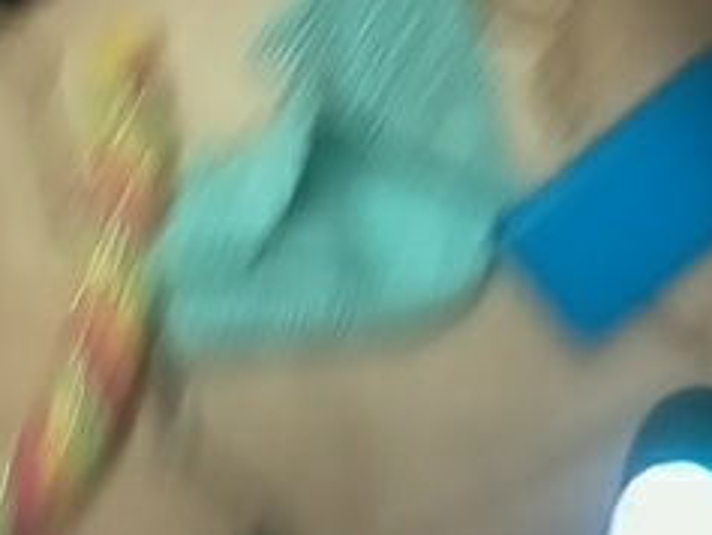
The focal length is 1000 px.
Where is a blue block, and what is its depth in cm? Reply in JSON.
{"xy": [659, 193], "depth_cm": 19.6}
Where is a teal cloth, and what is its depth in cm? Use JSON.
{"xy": [352, 151], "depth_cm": 19.8}
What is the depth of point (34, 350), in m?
0.204
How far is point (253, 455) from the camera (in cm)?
19.8
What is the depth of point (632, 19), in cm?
20.3
